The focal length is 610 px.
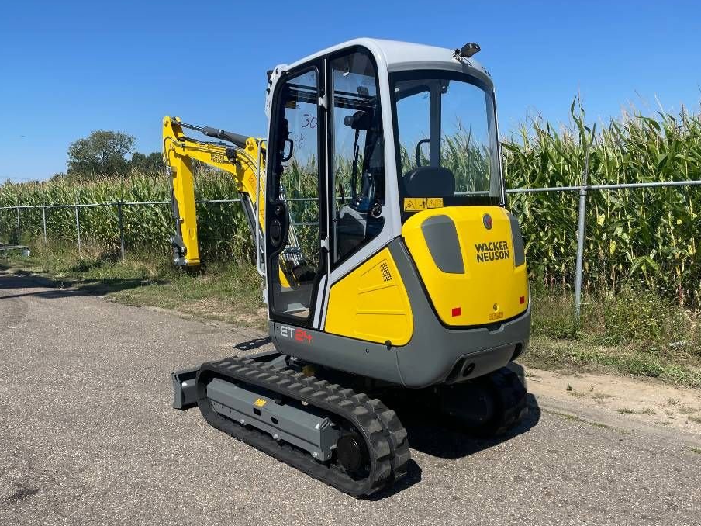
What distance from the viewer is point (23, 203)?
2200cm

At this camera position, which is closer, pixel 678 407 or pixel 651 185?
pixel 678 407

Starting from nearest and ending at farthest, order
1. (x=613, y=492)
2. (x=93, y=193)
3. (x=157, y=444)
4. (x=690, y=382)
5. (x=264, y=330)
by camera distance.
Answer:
(x=613, y=492), (x=157, y=444), (x=690, y=382), (x=264, y=330), (x=93, y=193)

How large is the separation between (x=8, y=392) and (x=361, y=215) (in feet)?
12.9

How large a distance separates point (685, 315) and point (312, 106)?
4938mm

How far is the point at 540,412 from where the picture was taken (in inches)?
201

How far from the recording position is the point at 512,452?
14.1ft

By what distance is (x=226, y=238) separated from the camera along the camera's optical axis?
13.2 m

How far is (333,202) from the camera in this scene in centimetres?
404

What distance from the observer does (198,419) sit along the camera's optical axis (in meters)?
4.91

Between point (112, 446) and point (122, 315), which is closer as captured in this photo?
point (112, 446)

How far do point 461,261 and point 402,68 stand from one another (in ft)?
4.08

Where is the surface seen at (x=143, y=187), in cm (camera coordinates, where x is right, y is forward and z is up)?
(-539, 1587, 197)

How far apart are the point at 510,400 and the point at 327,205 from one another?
1.89m

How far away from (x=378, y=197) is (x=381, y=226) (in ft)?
0.64

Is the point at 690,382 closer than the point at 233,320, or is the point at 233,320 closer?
the point at 690,382

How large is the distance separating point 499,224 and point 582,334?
369 centimetres

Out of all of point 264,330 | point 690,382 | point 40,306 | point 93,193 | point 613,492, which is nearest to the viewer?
point 613,492

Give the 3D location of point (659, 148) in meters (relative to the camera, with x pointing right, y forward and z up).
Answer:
(3.76, 7.47, 1.39)

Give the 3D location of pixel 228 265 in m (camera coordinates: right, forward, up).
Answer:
(-2.49, 12.42, -0.05)

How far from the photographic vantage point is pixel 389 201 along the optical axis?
12.0 ft

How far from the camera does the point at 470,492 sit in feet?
12.2

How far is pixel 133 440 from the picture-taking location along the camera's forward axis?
4483mm
